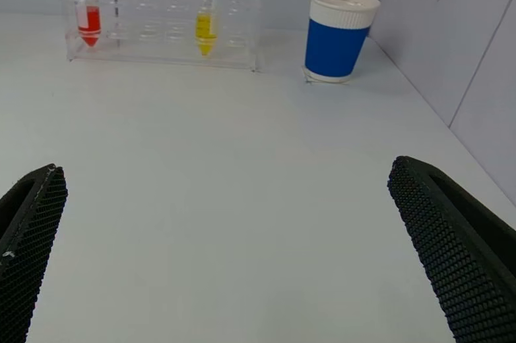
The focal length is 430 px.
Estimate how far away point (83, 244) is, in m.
0.286
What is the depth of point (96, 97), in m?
0.455
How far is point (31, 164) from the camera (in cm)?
35.4
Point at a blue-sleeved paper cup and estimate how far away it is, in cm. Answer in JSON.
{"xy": [342, 10], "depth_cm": 45.7}
